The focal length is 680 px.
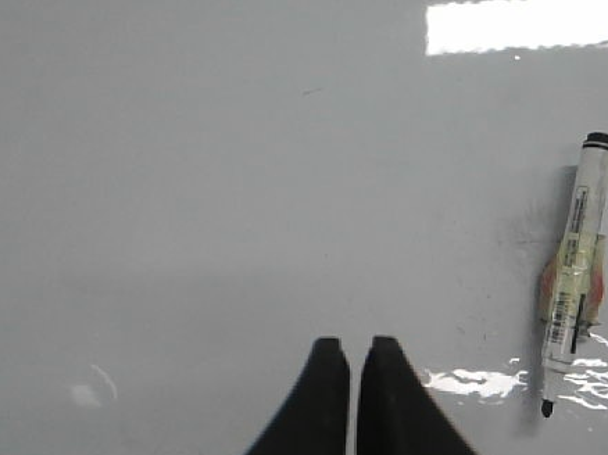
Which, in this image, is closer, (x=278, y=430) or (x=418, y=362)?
(x=278, y=430)

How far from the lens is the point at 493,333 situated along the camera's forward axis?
0.340 m

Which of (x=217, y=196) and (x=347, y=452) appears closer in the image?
(x=347, y=452)

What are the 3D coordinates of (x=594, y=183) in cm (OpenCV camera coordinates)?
(13.9, -2.1, 31.9)

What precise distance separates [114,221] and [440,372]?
7.41 inches

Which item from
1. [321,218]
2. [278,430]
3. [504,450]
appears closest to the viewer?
[278,430]

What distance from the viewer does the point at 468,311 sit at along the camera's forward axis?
34.4 centimetres

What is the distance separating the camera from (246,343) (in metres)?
0.356

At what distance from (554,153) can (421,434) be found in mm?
300

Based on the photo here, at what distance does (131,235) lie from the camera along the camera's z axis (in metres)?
0.373

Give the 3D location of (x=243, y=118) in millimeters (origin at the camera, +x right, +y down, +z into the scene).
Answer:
(-33, -60, 377)

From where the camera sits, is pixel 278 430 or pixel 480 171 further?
pixel 480 171

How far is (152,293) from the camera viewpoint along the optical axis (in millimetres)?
366

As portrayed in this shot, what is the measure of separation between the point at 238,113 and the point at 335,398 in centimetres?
30.1

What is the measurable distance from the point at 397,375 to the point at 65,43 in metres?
0.356

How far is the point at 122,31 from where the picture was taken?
1.297 feet

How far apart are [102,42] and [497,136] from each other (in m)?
0.228

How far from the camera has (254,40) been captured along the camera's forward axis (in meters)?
0.385

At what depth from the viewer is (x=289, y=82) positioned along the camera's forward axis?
37.8 cm

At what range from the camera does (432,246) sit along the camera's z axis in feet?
1.153

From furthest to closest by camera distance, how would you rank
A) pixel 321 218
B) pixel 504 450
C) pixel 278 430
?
pixel 321 218 → pixel 504 450 → pixel 278 430

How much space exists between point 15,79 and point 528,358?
316 millimetres

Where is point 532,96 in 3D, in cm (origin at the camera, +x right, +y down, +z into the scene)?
(12.3, -7.1, 35.8)
